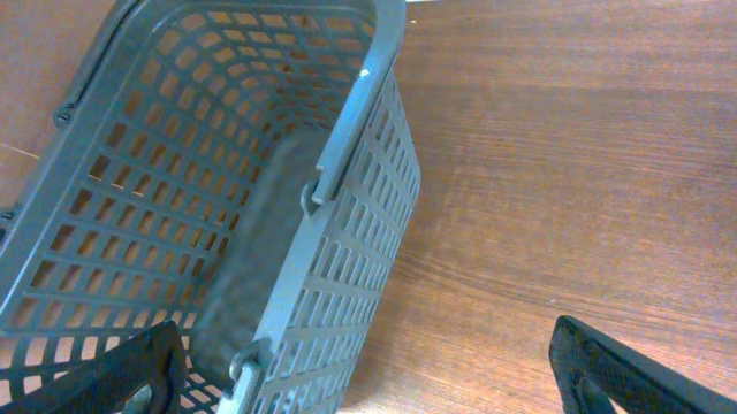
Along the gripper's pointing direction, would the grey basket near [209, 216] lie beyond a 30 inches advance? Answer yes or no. no
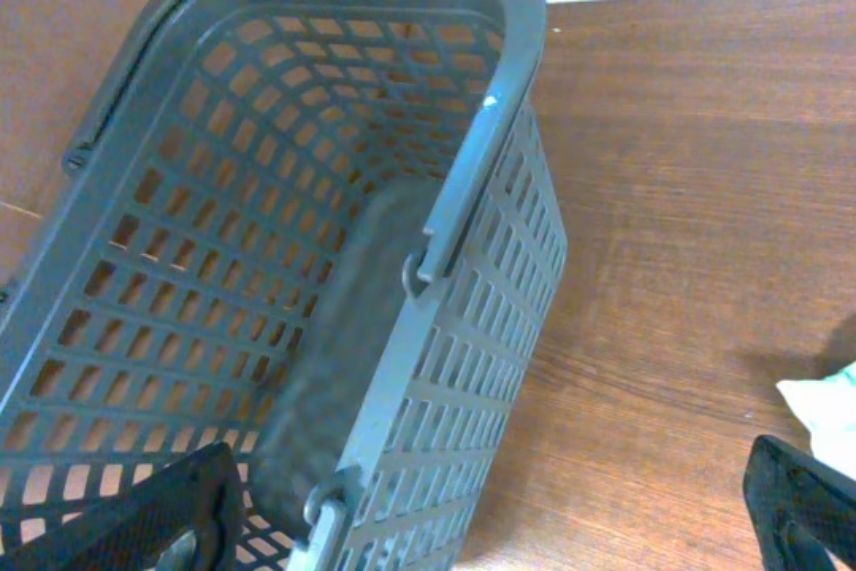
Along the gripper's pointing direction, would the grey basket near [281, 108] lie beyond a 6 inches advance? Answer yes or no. yes
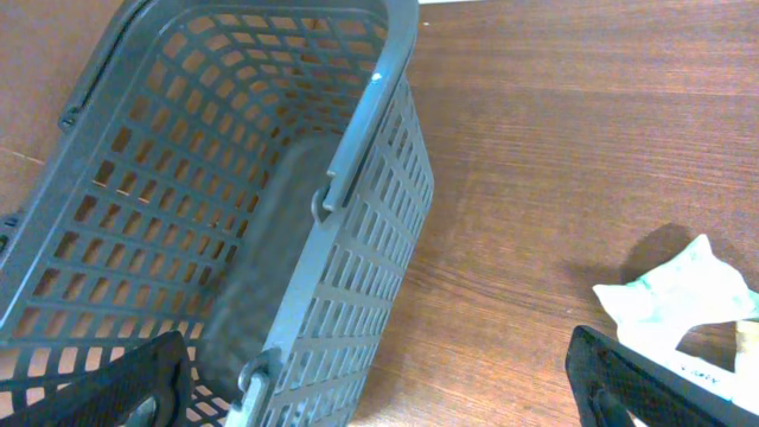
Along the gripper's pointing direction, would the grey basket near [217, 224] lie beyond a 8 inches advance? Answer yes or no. yes
